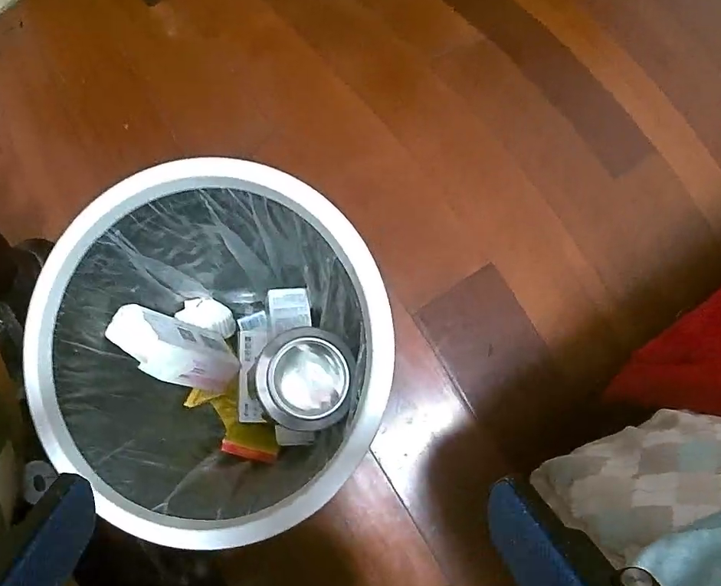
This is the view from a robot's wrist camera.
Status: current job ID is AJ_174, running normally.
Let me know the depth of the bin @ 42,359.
The bin @ 42,359 sits about 26.4 centimeters away.
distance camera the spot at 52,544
Approximately 7.0 centimeters.
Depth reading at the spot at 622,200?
Its depth is about 57.7 centimeters.
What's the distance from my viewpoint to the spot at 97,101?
61.8 centimeters, roughly.
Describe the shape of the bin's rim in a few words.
Round, like a ring.
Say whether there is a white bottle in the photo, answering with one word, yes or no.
Yes
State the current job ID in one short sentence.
The current job ID is AJ_174.
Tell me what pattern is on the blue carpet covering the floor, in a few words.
The floor is brown wood, not blue carpet.
